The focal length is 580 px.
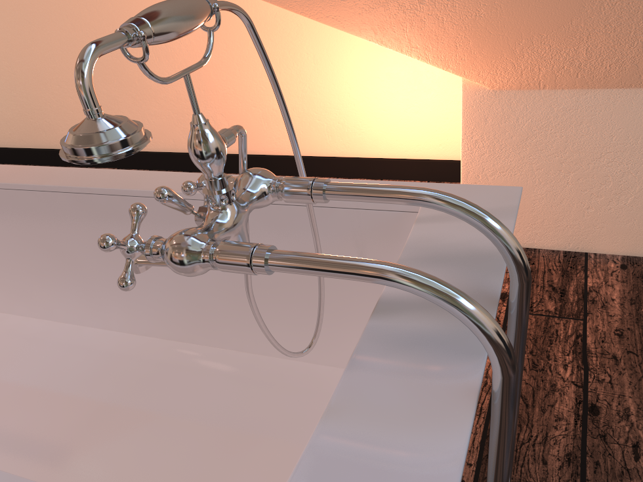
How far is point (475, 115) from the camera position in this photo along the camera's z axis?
5.96 ft

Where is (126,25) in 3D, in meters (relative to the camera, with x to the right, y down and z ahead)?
(-0.16, -0.17, 0.48)

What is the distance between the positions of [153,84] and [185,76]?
2.45 metres

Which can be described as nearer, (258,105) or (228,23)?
(228,23)

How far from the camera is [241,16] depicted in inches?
25.2

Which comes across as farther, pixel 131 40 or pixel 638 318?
pixel 638 318

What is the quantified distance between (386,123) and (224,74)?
0.78 meters

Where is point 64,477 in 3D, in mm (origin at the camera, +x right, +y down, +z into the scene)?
(-456, 421, 1014)

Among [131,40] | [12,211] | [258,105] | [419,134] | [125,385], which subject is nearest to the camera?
[131,40]

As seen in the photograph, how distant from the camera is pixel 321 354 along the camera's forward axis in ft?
3.86

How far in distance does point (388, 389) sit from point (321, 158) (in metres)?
2.19

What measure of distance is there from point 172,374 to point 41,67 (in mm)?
2424

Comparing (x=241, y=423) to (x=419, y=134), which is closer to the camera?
(x=241, y=423)

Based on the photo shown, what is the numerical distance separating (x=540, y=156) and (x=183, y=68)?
66.5 inches

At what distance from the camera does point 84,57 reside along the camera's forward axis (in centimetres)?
43

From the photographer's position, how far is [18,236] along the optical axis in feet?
4.38

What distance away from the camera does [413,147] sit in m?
2.54

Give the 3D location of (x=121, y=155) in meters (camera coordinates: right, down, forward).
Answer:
(-0.15, -0.06, 0.44)

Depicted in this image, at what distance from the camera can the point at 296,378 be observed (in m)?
1.16

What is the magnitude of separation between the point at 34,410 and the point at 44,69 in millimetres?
2365

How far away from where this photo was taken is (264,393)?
113 cm

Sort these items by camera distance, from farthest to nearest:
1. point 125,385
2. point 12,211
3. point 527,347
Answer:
1. point 527,347
2. point 12,211
3. point 125,385

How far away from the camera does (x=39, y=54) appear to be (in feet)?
9.73
